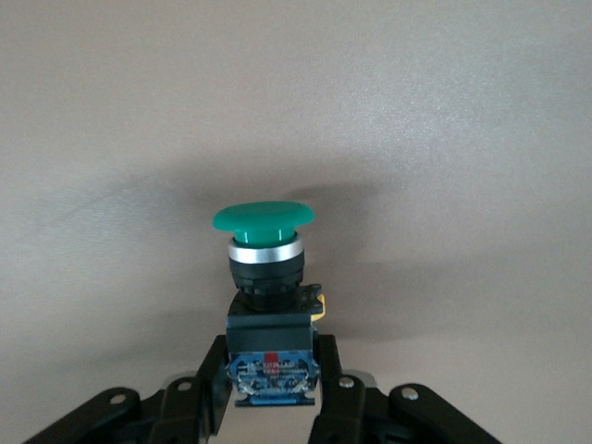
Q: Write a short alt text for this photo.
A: A green mushroom-head push button is held between two black gripper fingers.
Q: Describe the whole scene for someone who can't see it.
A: Two black gripper arms reach in from the bottom of the photo and hold a push button with a rounded green top and a silver ring. Below the ring is a dark body with a clear bluish block that has a bit of red on it. The rest of the view is a plain, pale surface with soft shadows.
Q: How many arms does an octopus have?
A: An octopus has eight arms.
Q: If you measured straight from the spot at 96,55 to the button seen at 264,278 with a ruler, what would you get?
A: 0.129 m
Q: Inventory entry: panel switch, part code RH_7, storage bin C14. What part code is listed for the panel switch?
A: The part code listed is RH_7.
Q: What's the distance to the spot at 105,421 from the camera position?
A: 0.098 m
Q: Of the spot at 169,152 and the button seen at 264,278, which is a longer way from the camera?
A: the spot at 169,152
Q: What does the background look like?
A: It is a plain, pale greyish surface with soft shadows on it.
